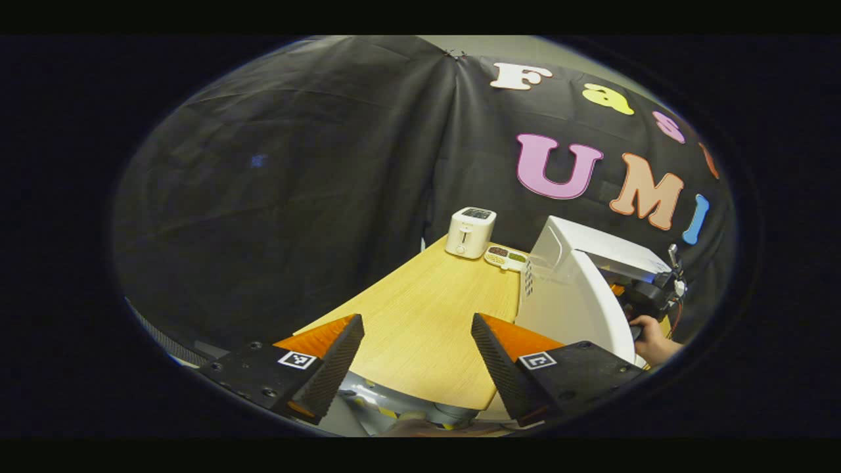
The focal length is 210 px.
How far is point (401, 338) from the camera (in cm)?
32.2
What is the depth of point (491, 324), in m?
0.12
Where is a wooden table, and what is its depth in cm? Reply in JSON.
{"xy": [420, 315], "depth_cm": 38.5}
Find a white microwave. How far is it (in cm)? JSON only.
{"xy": [558, 305], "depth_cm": 24.1}
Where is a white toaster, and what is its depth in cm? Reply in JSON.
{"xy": [470, 231], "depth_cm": 59.7}
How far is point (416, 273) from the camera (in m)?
0.53
